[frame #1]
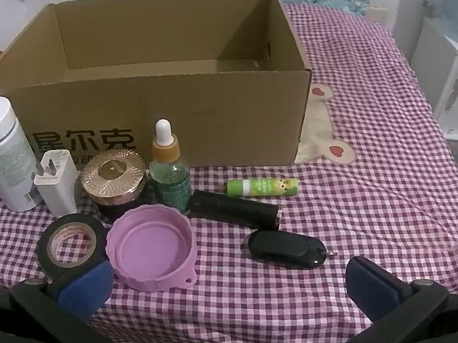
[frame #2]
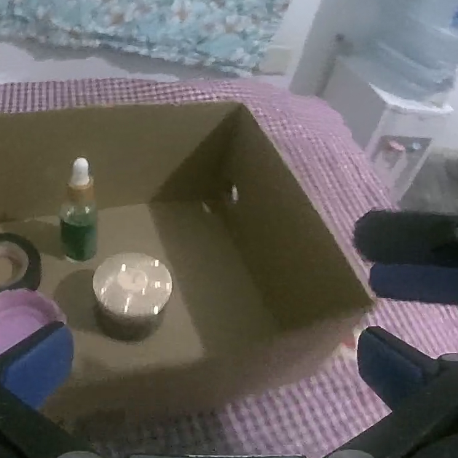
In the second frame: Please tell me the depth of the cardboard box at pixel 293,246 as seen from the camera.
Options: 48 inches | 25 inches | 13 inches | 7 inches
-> 13 inches
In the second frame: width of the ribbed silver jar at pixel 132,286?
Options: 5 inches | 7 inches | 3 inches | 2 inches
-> 2 inches
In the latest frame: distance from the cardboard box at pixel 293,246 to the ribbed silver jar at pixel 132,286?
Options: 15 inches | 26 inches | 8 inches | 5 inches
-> 5 inches
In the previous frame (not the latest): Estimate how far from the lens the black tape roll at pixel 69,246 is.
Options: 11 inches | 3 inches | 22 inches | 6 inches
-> 11 inches
